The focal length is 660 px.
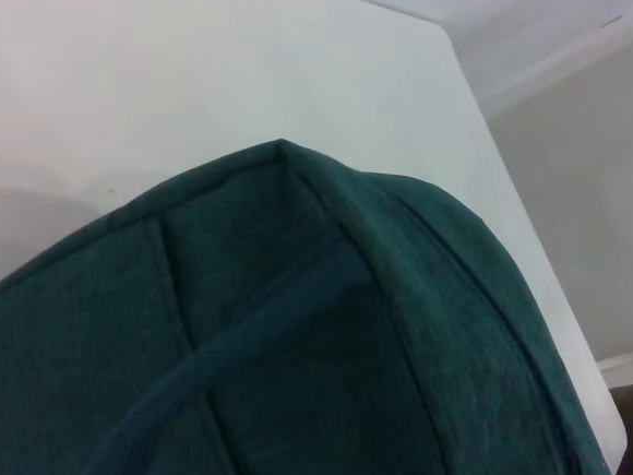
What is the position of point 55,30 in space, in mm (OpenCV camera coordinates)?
(-143, -114, 369)

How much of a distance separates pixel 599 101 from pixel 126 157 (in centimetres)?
147.7

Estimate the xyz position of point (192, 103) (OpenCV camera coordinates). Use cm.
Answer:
(-8.1, -8.8, 43.7)

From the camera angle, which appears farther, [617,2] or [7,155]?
[617,2]

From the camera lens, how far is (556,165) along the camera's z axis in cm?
169.2

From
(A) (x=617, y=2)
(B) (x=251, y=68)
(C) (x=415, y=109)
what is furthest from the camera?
(A) (x=617, y=2)

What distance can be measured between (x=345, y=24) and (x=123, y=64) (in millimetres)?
315

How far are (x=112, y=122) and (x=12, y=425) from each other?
0.598 feet

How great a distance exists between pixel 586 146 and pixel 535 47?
548 mm

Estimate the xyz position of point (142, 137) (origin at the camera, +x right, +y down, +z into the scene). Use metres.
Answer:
(-0.102, -0.059, 0.390)

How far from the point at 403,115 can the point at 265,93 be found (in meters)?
0.225

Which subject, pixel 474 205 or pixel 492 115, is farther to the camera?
pixel 492 115

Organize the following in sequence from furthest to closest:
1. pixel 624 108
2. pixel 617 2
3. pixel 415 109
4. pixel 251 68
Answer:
pixel 624 108 → pixel 617 2 → pixel 415 109 → pixel 251 68

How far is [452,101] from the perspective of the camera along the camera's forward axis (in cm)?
82.0

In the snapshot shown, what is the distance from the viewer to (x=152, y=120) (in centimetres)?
40.2

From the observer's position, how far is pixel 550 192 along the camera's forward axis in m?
1.720

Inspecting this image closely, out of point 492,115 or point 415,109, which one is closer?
point 415,109

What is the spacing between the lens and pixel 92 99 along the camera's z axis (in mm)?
371

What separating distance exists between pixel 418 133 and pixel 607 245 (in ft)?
3.832

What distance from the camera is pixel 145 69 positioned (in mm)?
414

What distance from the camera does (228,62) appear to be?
1.593 ft

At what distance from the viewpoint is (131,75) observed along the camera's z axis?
402 mm

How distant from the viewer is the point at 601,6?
108.6cm
